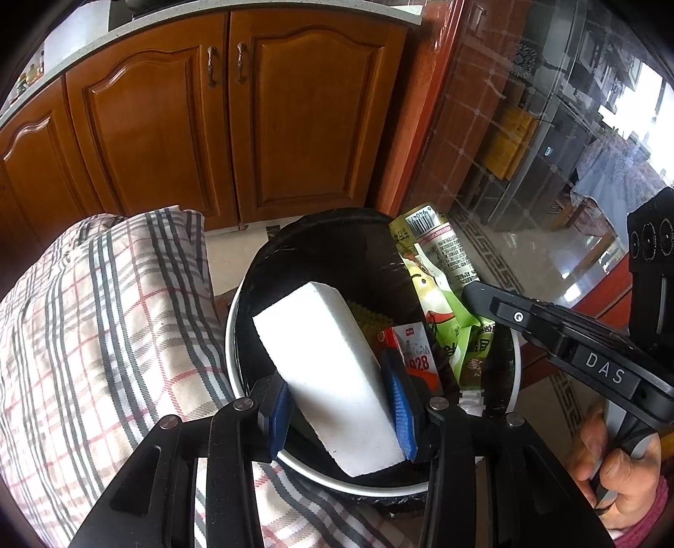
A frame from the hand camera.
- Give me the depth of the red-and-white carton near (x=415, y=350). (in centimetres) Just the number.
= 14.6
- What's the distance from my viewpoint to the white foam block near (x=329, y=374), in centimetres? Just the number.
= 9.3
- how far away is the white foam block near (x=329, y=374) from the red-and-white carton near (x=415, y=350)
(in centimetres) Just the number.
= 7.2
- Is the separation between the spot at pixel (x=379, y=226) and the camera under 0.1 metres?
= no
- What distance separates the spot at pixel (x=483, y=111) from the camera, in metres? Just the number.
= 0.467
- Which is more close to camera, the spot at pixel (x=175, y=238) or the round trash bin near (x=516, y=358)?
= round trash bin near (x=516, y=358)
